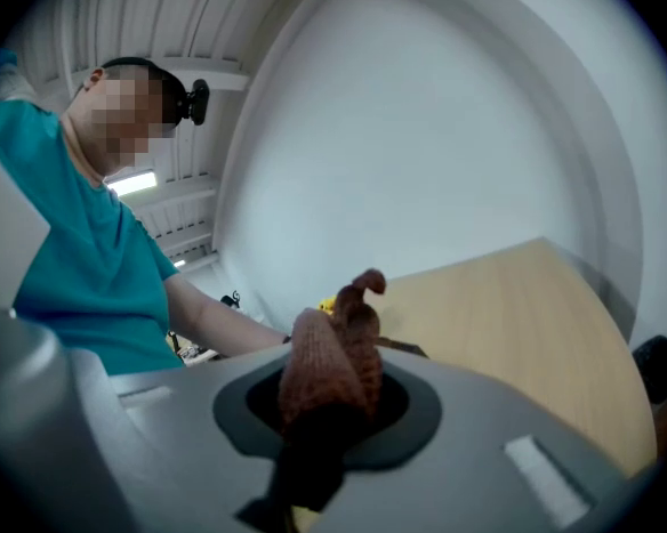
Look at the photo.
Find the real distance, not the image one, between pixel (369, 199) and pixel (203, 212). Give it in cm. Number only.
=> 362.0
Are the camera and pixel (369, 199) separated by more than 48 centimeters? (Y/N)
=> Y
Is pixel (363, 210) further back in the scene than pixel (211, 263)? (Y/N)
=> N
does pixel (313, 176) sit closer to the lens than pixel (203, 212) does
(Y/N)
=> Y
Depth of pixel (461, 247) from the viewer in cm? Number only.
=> 68.3
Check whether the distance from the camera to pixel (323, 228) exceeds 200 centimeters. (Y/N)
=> N
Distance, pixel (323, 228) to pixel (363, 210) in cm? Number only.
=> 37.0
